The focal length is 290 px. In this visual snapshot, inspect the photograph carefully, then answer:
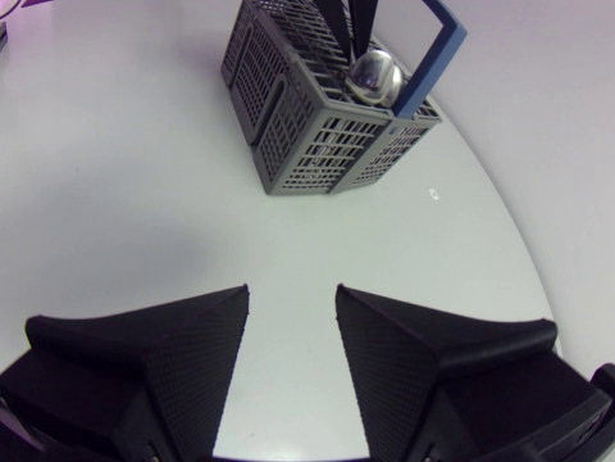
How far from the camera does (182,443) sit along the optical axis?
0.204 feet

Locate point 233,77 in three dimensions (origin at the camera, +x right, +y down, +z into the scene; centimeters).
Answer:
(-8.5, -17.7, 29.7)

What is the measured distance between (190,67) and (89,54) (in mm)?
152

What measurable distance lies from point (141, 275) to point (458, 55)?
2.401 ft

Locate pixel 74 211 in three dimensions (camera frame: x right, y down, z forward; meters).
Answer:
(-0.187, -0.013, 0.180)

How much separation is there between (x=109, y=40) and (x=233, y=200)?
324 millimetres

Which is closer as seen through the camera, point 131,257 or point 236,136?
point 131,257

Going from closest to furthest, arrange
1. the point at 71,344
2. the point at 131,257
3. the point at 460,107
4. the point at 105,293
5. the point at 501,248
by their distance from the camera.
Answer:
the point at 71,344 → the point at 105,293 → the point at 131,257 → the point at 501,248 → the point at 460,107

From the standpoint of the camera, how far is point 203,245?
0.722 ft

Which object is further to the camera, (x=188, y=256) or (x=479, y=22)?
(x=479, y=22)

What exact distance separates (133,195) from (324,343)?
0.653 feet

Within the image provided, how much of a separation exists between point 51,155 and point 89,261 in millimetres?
117

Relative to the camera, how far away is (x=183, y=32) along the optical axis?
343mm

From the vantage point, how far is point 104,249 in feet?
0.594

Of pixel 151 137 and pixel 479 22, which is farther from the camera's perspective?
pixel 479 22

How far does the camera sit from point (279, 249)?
0.249 metres

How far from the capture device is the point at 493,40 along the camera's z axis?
0.439 m

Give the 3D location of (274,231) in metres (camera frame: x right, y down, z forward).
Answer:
(-0.029, 0.001, 0.254)

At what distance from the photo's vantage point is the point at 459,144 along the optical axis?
21.25 inches

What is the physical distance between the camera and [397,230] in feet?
1.065

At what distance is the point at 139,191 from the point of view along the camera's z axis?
0.702ft

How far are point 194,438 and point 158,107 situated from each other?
0.301 metres

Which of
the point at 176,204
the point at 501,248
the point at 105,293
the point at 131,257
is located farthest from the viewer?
the point at 501,248
